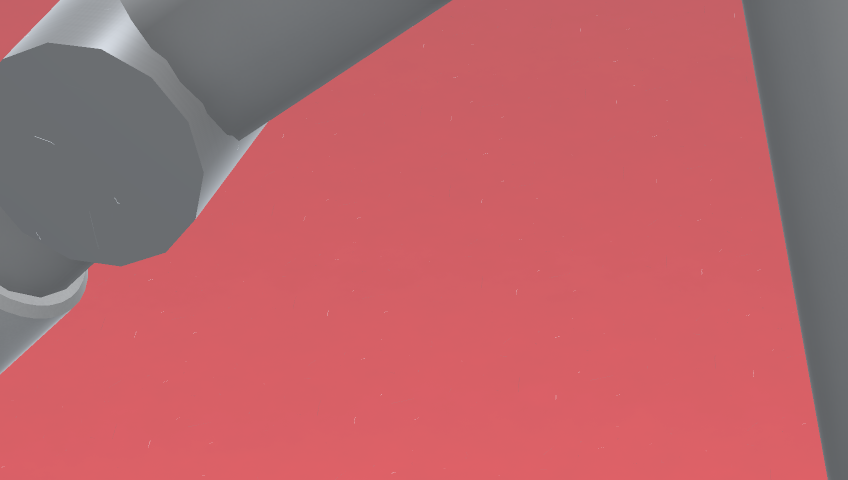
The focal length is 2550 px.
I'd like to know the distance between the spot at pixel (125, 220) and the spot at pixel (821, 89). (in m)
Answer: 0.22
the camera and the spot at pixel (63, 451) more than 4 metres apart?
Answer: No
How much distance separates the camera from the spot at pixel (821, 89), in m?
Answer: 0.68
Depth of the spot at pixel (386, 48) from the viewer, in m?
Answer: 3.25
